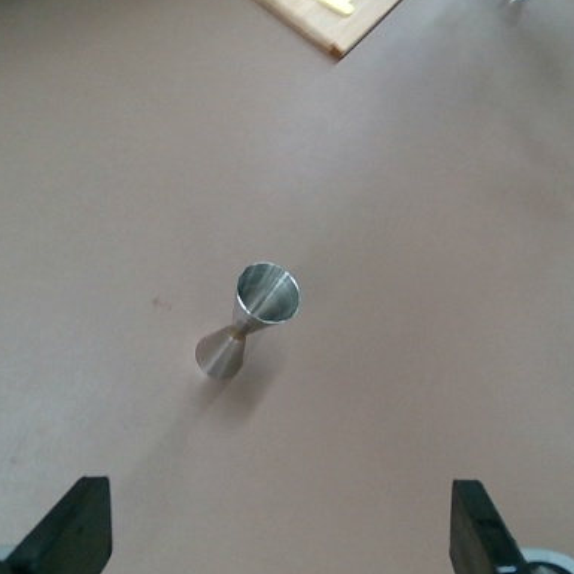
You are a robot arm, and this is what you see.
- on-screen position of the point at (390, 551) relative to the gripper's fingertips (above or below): below
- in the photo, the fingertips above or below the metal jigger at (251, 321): below
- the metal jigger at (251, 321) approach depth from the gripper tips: 0.230m
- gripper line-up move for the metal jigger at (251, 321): left by 0.037m, up by 0.008m
